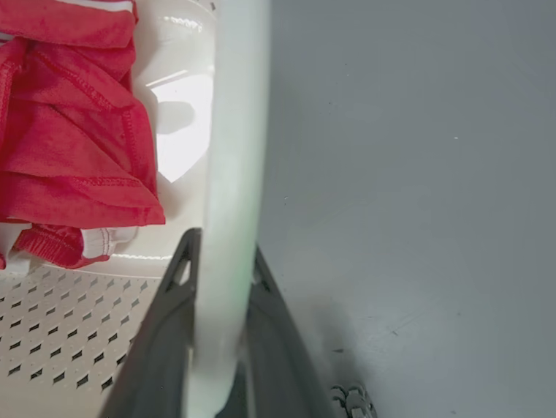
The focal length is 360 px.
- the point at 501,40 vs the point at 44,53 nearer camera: The point at 44,53
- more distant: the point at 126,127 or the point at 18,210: The point at 126,127
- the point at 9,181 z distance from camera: 20.2cm
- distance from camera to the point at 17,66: 19.4cm
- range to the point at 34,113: 21.0cm
